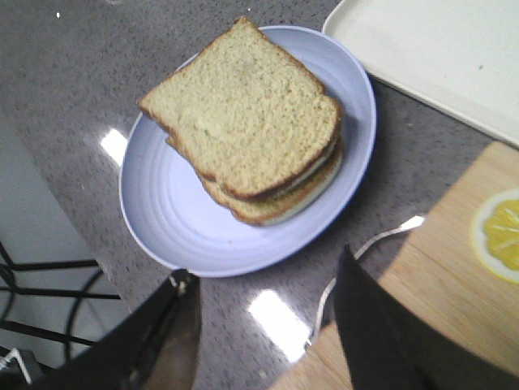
* **estimated depth of the wooden cutting board at x=436, y=276:** 233 millimetres
* **estimated depth of the bread at x=249, y=117:** 283 millimetres
* **width (the bread at x=249, y=117):** 105 millimetres
